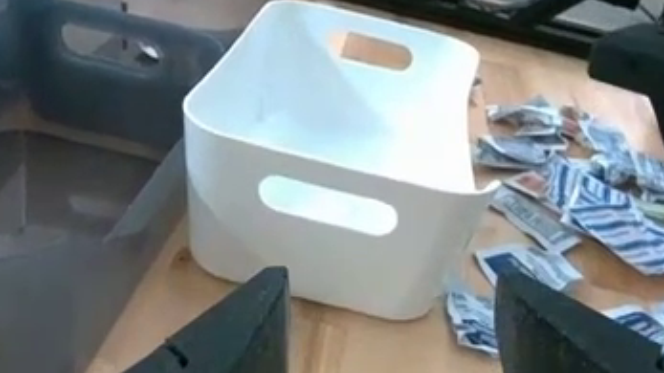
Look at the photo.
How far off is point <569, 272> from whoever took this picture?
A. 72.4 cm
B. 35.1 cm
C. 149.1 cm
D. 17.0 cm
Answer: B
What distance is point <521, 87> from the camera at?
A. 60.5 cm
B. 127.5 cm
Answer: A
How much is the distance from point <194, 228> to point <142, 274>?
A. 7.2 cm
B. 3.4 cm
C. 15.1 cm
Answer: B
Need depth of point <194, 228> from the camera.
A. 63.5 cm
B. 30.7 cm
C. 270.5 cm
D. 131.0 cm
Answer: B
